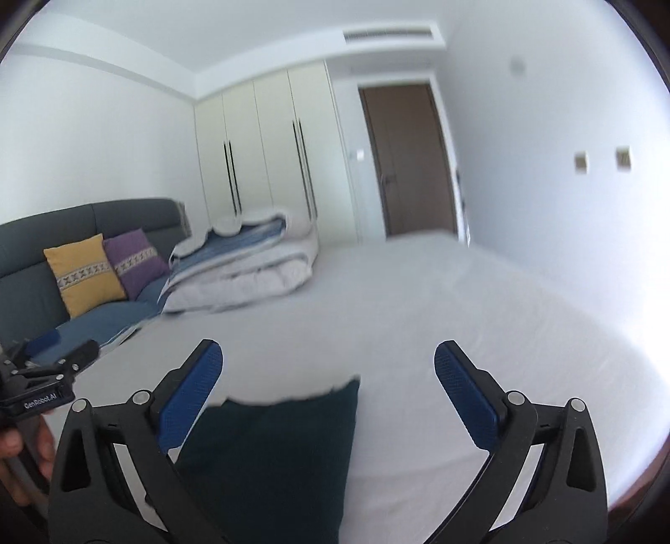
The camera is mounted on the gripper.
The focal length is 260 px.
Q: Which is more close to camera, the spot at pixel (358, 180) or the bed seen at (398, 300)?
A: bed seen at (398, 300)
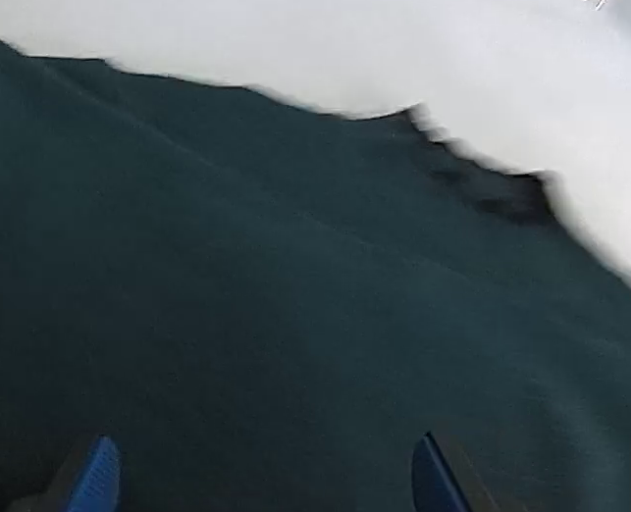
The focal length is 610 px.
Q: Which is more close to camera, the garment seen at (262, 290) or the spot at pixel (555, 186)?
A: garment seen at (262, 290)
